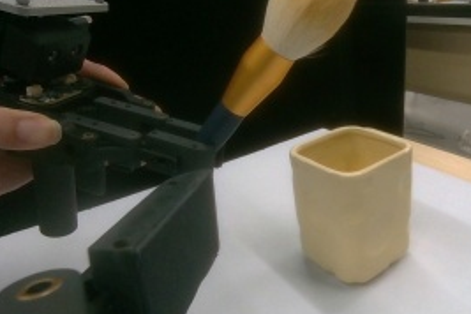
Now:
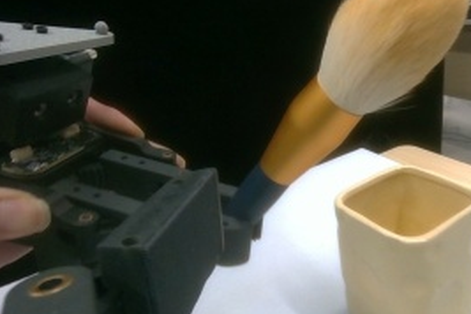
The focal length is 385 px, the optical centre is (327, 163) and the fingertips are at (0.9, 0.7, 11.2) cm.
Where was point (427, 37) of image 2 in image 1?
[329, 4]
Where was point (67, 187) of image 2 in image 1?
[72, 117]
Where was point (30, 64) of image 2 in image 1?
[47, 19]
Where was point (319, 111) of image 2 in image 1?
[263, 57]
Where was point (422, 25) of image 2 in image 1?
out of view
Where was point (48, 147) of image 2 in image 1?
[53, 88]
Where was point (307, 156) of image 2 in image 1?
[257, 91]
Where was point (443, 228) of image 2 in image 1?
[374, 167]
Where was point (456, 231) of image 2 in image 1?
[385, 171]
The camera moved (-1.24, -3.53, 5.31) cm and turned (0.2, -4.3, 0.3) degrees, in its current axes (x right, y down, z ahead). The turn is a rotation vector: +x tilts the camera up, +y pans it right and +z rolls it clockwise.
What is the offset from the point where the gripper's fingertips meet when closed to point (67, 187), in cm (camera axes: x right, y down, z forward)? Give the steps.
Match in image 1: (72, 117)
Lens distortion: small
Without the rotation = (72, 117) rotated by (-0.2, 4.3, -0.3) degrees = (112, 122)
Parallax in y = 122 − 187 = -65 px
Pixels from centre = 122 − 163 = -41 px
Depth = (focal length × move down − pixels from centre × move ahead) / parallax = (385 × (-3.53) − (-41) × 5.31) / (-65) = (-1359.05 − (-217.71)) / (-65) = -1141.34 / (-65) = 17.6 cm
Right of the camera = (x − centre x) × depth / focal length = (67 − 327) × 17.6 / 385 = -11.9 cm
Down from the camera = (y − centre y) × depth / focal length = (187 − 163) × 17.6 / 385 = 1.1 cm
Offset = (right, down, depth) − fingertips = (-11.9, 1.1, 17.6) − (0.9, 0.7, 11.2) = (-12.8, 0.4, 6.4) cm
Is that point where the fingertips would close? no
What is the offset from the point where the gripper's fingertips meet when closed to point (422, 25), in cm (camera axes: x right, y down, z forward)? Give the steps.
Match in image 1: out of view, so can't triangulate
Depth by eye ≈ 10.9 cm
Right of the camera = (x − centre x) × depth / focal length = (422 − 327) × 10.9 / 385 = 2.7 cm
Down from the camera = (y − centre y) × depth / focal length = (25 − 163) × 10.9 / 385 = -3.9 cm
Offset = (right, down, depth) − fingertips = (2.7, -3.9, 10.9) − (0.9, 0.7, 11.2) = (1.8, -4.6, -0.3) cm
Is that point where the fingertips would close? no
